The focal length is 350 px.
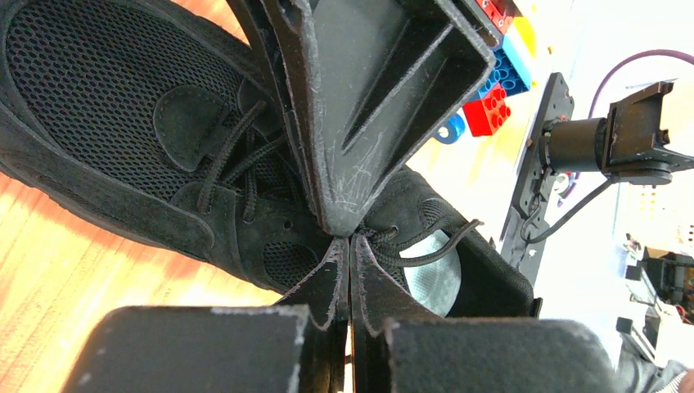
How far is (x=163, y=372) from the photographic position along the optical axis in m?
0.031

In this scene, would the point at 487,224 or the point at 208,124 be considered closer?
the point at 208,124

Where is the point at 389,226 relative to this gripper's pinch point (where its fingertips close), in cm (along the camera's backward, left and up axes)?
(-0.2, -1.7, 0.6)

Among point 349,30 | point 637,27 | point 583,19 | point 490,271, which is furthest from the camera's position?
point 637,27

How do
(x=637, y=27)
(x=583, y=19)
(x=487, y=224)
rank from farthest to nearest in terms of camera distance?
(x=637, y=27)
(x=583, y=19)
(x=487, y=224)

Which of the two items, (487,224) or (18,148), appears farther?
(487,224)

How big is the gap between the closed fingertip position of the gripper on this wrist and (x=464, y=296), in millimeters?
97

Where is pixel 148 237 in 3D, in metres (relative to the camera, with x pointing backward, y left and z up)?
(-0.127, 0.074, -0.013)

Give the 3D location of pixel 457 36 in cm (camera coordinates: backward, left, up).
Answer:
(-10.2, -3.0, 4.7)

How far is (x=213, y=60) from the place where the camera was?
0.416 ft

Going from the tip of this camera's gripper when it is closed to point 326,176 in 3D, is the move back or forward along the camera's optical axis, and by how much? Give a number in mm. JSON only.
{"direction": "back", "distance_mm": 38}

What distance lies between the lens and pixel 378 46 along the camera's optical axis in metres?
0.102

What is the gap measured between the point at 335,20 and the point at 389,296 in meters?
0.071

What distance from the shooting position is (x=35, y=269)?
0.147m

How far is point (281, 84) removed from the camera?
11.0cm

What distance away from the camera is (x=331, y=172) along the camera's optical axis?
0.369ft

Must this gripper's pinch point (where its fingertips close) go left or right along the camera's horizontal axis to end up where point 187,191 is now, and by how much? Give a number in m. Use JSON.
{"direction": "left", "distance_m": 0.055}

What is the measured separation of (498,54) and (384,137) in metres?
0.264

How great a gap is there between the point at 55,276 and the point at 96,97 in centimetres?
9.5

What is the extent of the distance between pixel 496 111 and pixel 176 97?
0.808ft

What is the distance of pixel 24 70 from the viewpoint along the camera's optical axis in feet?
0.322

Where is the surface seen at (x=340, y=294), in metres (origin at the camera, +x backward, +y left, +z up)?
(-0.087, 0.003, -0.023)

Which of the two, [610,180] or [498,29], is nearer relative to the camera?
[498,29]

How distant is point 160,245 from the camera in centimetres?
13.5

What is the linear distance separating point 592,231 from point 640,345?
34.5 centimetres

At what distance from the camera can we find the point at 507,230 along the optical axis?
39.7 cm

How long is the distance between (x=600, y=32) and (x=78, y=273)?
2.364 ft
